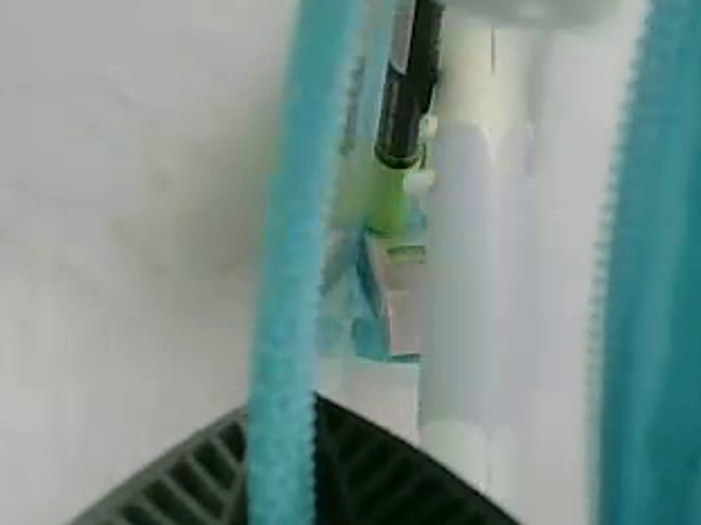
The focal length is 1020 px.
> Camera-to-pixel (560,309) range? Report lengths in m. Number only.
0.291
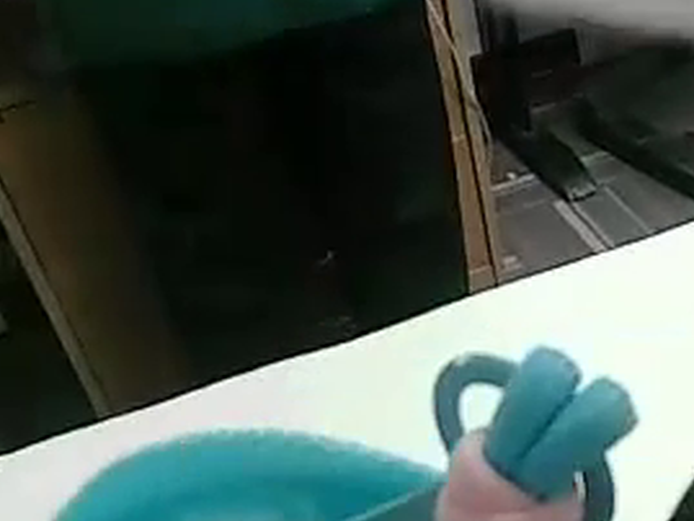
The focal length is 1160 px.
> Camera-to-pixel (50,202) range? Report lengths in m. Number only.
1.501
